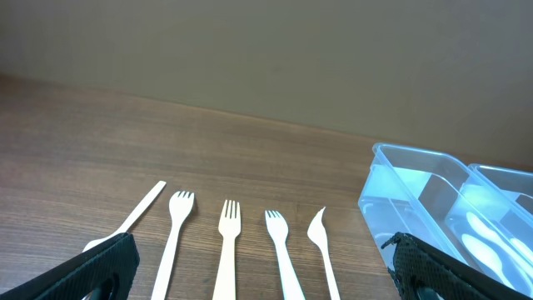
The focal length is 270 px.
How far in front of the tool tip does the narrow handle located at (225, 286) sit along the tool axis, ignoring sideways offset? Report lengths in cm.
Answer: about 10.4 cm
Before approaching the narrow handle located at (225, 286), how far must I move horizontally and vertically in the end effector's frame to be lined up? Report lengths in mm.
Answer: left: 39 mm, down: 158 mm
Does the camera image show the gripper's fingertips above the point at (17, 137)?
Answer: no
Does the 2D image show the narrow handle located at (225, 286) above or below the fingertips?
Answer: below
